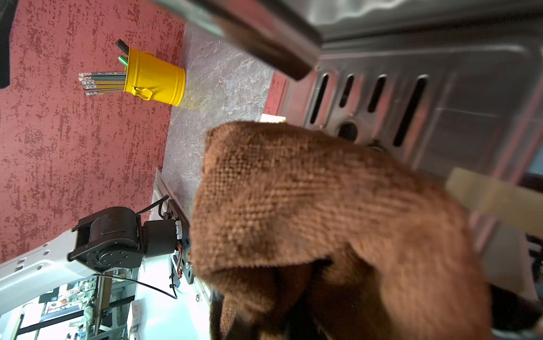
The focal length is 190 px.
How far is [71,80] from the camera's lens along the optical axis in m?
0.459

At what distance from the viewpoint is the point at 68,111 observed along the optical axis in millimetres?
470

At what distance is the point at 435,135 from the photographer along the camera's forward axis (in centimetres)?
8.3

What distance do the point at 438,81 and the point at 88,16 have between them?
688 mm

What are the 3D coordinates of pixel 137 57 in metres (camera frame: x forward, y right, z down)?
(0.410, -0.282, -0.218)

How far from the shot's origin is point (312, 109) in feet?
0.433

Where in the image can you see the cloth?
(323, 206)

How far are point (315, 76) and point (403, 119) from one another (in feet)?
0.210

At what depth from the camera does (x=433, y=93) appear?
84 millimetres

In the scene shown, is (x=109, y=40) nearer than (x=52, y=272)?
No

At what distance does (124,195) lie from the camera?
591 mm

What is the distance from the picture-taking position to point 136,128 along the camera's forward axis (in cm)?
56.5

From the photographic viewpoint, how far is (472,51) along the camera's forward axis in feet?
0.252

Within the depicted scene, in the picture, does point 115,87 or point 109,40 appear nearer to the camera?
point 115,87

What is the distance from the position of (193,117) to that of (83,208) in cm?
43.8

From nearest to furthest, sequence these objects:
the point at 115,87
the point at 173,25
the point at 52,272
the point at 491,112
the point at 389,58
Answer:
1. the point at 491,112
2. the point at 389,58
3. the point at 52,272
4. the point at 115,87
5. the point at 173,25

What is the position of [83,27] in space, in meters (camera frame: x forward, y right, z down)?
(0.449, -0.438, -0.305)

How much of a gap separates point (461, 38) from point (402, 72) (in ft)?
0.072
